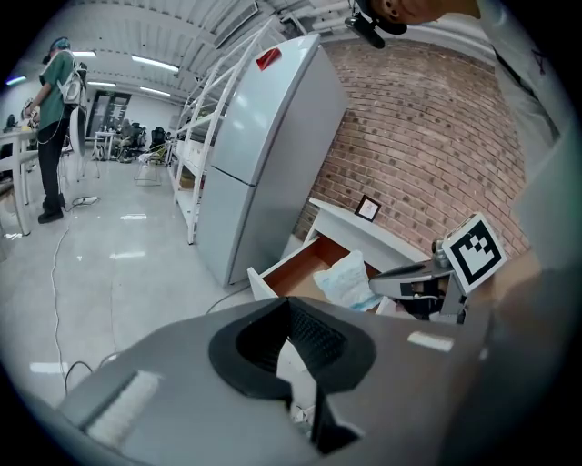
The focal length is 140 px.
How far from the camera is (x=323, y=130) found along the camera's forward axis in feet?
2.339

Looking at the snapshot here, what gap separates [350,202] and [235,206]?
2.386ft

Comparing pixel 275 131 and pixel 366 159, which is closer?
pixel 275 131

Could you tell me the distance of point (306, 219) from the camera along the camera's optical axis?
1.089m

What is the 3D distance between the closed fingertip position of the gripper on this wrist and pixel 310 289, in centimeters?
36.4

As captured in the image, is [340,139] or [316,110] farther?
[340,139]

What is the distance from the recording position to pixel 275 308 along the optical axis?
88mm

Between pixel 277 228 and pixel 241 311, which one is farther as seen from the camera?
pixel 277 228

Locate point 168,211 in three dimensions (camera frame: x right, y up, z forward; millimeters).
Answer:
(-1386, 234, 1299)

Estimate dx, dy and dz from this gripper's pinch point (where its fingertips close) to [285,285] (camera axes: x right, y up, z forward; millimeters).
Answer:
(-16, -125, 326)

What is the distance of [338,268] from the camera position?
21.7 centimetres

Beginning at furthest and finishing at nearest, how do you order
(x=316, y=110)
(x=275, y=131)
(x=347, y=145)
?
(x=347, y=145) → (x=316, y=110) → (x=275, y=131)

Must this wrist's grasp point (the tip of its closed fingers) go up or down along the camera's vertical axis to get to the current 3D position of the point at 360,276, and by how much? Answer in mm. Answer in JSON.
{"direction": "down", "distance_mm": 23}

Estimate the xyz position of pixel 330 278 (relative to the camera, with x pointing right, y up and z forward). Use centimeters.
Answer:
(7.0, -7.5, 20.9)

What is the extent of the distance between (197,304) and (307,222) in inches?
37.24

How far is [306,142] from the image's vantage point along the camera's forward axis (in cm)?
66.6

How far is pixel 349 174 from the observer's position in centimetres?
85.8

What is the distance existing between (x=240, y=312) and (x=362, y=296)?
0.720ft

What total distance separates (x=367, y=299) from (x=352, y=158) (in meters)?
0.937

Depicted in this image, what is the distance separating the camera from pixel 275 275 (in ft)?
1.285

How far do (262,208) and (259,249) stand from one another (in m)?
0.301

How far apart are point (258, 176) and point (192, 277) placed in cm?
78.4

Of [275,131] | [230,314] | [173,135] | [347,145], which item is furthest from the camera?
[173,135]

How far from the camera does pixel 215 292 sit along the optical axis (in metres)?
0.770

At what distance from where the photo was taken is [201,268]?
0.885 meters

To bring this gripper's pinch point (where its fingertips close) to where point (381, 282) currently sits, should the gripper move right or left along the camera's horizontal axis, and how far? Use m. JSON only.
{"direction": "right", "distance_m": 0.136}

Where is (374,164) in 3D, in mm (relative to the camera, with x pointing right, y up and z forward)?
(563, 438, 752)
